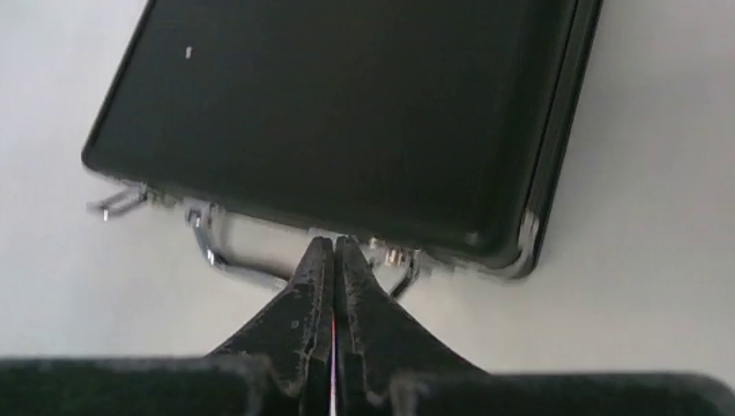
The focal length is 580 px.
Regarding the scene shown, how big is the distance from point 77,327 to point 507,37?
365 mm

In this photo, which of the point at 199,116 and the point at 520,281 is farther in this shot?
the point at 199,116

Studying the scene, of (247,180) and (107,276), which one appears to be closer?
(247,180)

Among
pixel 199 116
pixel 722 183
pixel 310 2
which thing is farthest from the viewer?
pixel 199 116

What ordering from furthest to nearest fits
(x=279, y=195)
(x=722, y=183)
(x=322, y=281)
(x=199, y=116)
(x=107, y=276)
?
(x=107, y=276) > (x=199, y=116) > (x=279, y=195) > (x=722, y=183) > (x=322, y=281)

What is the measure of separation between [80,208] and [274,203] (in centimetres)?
26.8

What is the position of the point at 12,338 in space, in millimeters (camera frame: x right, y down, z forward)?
(-289, 106, 462)

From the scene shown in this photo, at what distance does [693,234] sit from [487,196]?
9.1 cm

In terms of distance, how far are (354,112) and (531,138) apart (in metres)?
0.083

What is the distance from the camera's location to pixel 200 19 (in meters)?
0.358

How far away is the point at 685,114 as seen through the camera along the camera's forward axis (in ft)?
0.852

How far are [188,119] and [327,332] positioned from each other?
27.6 cm

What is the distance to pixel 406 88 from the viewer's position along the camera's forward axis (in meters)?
0.262

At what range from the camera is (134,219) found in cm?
43.0

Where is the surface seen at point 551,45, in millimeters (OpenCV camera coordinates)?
(75, -67, 238)

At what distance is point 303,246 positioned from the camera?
0.343 metres

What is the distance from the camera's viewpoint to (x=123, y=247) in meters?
0.426

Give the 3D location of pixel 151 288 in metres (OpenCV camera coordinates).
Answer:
(-0.149, 0.055, 0.397)

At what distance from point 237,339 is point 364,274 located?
37 millimetres

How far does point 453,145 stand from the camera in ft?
0.793

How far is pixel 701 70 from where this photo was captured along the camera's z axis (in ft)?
0.858

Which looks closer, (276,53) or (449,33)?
(449,33)

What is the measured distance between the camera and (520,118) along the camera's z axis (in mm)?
232
